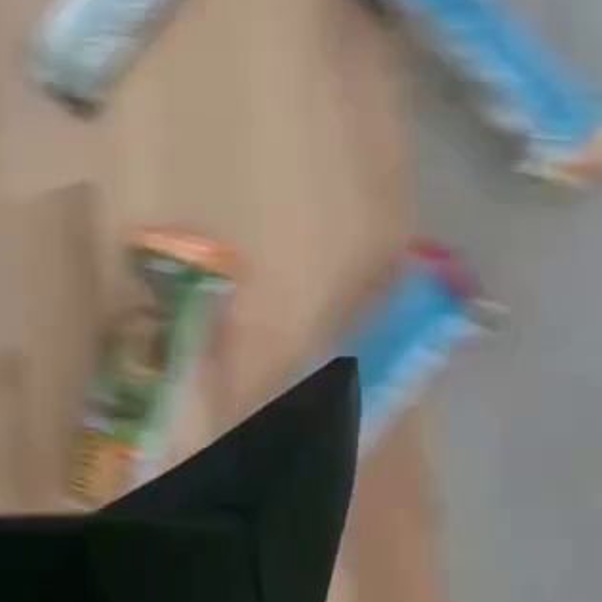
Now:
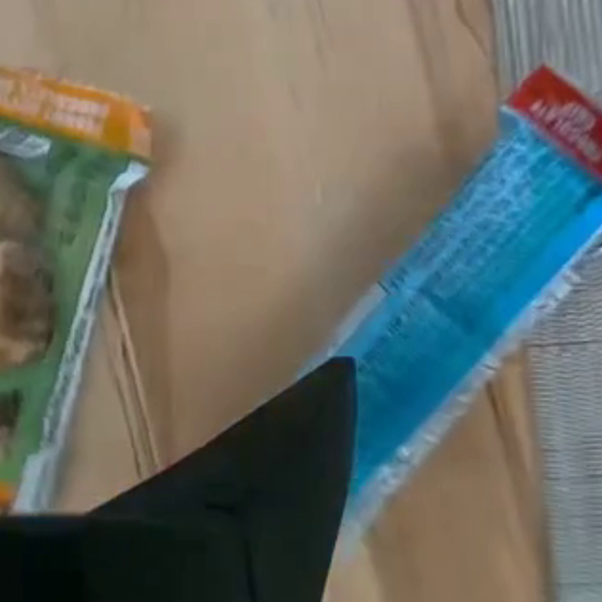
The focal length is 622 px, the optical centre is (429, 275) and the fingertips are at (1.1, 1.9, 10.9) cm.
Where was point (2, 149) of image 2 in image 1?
[156, 269]
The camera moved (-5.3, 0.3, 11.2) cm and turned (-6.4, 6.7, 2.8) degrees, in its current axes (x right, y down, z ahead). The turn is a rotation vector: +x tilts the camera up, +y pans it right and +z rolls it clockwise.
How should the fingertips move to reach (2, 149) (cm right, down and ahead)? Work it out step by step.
Same point in image 1: (156, 269)
Lens distortion: small
Corrected for the turn = (156, 269) rotated by (6.4, -6.7, -2.8) degrees = (60, 213)
Shift in y = 213 − 149 = 64 px
Pixels from centre = 213 − 275 = -62 px
Depth = (focal length × move down − pixels from centre × move ahead) / shift = (622 × 0.3 − (-62) × 11.2) / 64 = (186.6 − (-694.4)) / 64 = 881 / 64 = 13.8 cm
Right of the camera = (x − centre x) × depth / focal length = (2 − 429) × 13.8 / 622 = -9.5 cm
Down from the camera = (y − centre y) × depth / focal length = (149 − 275) × 13.8 / 622 = -2.8 cm
From the fingertips = (right, down, depth) − fingertips = (-9.5, -2.8, 13.8) − (1.1, 1.9, 10.9) = (-10.6, -4.7, 2.9) cm
Between the fingers? no
